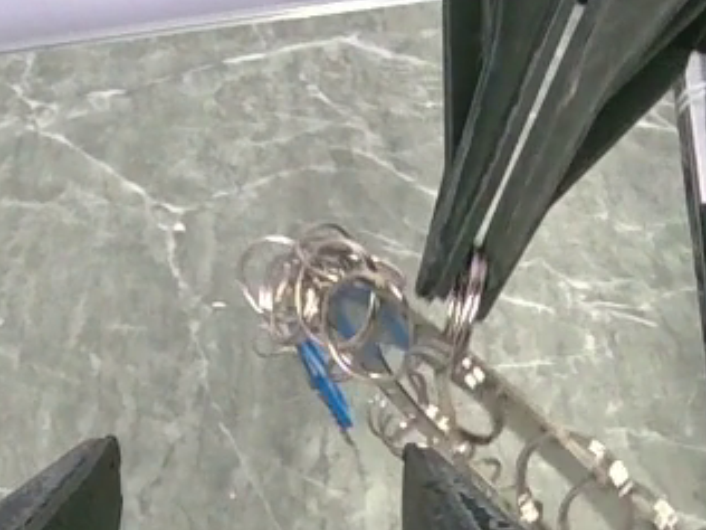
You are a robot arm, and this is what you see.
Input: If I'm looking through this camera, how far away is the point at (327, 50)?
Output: around 71.7 cm
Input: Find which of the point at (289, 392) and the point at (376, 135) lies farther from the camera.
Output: the point at (376, 135)
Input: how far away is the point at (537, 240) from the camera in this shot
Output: around 57.9 cm
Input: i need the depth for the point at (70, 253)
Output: around 65.1 cm
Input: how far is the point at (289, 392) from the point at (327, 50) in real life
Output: around 28.2 cm
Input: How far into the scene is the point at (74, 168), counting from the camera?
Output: around 70.0 cm
